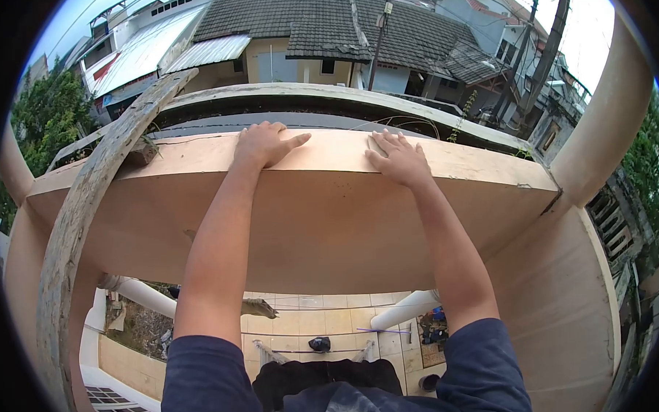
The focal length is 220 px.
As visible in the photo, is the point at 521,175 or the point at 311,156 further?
the point at 521,175

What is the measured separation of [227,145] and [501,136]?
63.74 inches

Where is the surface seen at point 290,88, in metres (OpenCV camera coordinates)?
(-0.231, -0.684, 1.157)

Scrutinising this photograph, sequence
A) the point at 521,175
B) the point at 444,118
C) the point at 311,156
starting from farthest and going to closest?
the point at 444,118 → the point at 521,175 → the point at 311,156

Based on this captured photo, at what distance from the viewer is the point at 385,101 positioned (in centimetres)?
110.5

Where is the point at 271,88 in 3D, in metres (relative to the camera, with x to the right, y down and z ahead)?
(-0.340, -0.675, 1.134)

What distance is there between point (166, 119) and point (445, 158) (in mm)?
1463

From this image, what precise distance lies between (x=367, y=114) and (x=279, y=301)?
10.905ft

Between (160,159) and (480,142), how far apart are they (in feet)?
4.841

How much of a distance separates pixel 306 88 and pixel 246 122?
39.2 centimetres

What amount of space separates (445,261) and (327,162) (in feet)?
0.911

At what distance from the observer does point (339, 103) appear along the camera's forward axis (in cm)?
109.5

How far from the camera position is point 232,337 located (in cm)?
23.2

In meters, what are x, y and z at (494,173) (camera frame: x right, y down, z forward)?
(0.432, -0.087, 0.466)

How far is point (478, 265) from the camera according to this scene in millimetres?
283

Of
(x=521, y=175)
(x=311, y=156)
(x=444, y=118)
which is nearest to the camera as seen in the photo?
(x=311, y=156)

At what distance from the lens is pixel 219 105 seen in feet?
3.531

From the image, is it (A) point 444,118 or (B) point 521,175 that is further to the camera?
(A) point 444,118

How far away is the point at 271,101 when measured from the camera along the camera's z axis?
1099 mm

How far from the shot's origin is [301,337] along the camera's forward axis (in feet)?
9.346

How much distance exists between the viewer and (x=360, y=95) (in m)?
1.127

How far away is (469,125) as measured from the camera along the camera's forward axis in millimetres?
1099
